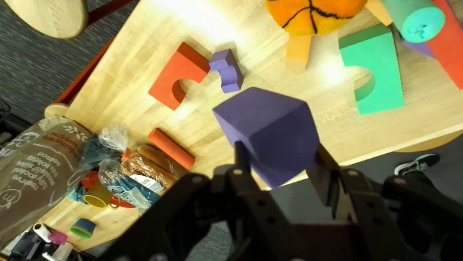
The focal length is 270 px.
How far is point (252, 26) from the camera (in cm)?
47.5
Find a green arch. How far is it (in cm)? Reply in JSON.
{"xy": [386, 72], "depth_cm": 43.4}
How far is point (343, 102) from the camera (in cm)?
54.0
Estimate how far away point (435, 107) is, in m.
0.501
